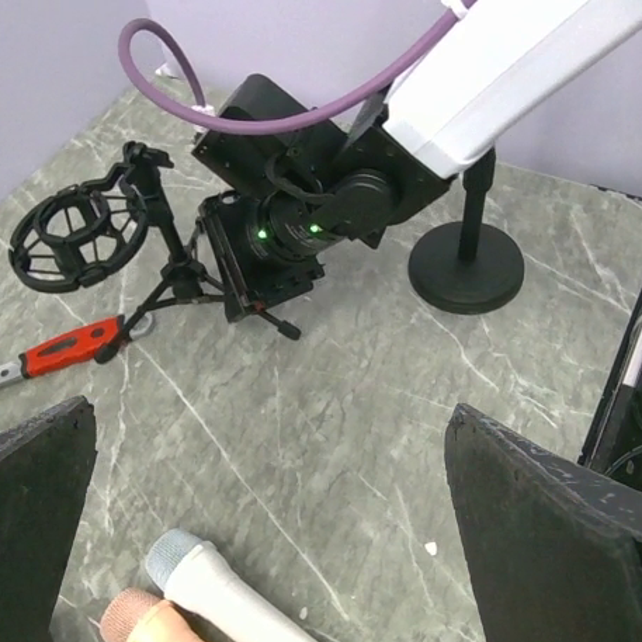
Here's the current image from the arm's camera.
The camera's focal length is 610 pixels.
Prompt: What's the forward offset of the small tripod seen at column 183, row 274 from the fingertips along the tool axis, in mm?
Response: I'd say 333 mm.

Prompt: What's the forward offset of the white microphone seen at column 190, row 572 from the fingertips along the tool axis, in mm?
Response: I'd say 60 mm.

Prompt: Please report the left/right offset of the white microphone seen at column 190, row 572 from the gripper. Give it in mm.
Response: About 68 mm left.

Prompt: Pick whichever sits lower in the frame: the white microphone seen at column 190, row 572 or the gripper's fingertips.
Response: The white microphone seen at column 190, row 572 is lower in the frame.

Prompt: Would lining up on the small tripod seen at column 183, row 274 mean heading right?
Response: no

